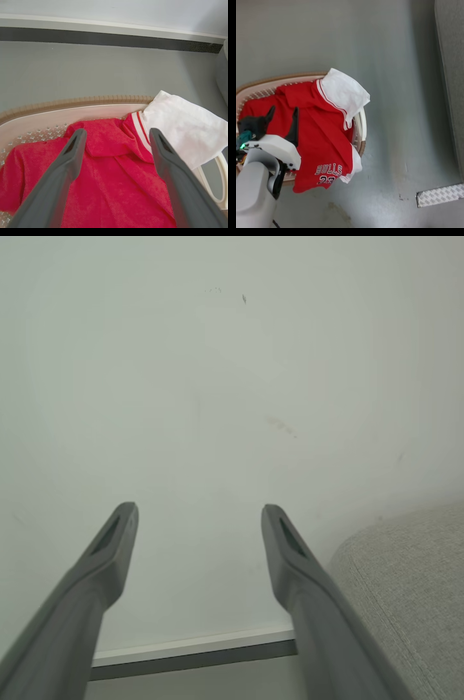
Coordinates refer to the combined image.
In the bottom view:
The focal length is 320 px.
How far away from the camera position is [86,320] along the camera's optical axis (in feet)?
1.184

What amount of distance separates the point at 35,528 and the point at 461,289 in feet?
2.147

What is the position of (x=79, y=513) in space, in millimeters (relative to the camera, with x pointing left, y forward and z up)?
(228, 454, -69)

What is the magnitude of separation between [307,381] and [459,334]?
0.639 ft

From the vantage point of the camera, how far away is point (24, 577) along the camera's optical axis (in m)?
0.489

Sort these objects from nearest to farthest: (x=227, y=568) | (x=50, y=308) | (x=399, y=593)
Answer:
(x=399, y=593) < (x=50, y=308) < (x=227, y=568)

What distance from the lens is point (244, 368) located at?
40.0cm

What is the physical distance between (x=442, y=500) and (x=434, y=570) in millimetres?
271

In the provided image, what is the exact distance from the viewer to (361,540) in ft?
1.145

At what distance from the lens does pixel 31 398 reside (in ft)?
1.272

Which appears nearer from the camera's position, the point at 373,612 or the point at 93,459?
the point at 373,612

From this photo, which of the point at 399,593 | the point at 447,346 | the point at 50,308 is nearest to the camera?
the point at 399,593

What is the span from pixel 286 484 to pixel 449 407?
0.791 ft

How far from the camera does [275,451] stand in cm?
44.5

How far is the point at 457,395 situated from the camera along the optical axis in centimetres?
43.8

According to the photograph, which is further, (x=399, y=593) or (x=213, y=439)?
(x=213, y=439)

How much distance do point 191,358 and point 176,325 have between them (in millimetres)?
42

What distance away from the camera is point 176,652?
1.828ft

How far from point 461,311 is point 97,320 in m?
0.440

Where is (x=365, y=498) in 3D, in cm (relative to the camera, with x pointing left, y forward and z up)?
(-19.6, 48.6, -4.5)

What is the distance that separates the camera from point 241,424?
427 millimetres

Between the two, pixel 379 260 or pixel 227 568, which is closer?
pixel 379 260

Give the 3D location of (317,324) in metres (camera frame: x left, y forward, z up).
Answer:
(-0.103, 0.389, 0.173)
